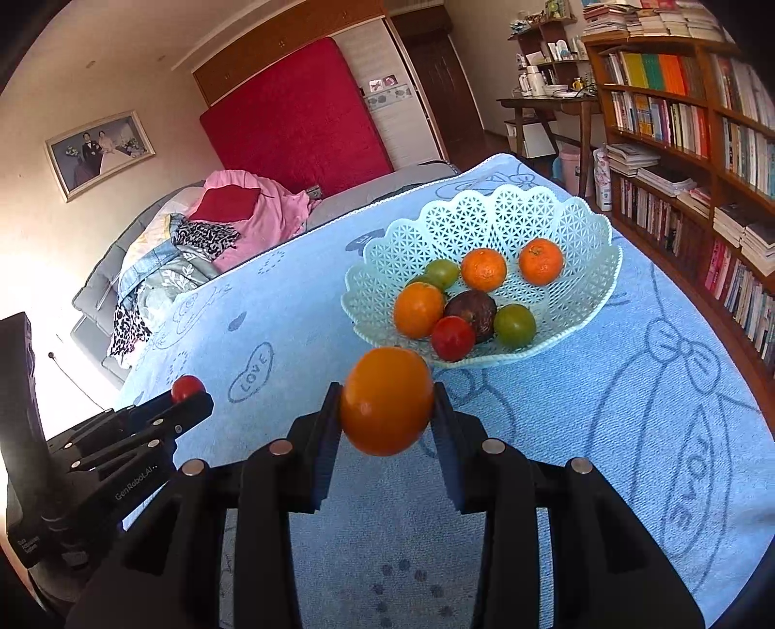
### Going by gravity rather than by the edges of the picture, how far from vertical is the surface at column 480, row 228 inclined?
47 deg

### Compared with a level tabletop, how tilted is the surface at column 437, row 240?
45 deg

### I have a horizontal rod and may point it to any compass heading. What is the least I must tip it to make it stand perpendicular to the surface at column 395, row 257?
36 deg

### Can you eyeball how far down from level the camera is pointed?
39 deg

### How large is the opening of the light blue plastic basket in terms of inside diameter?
8.3in

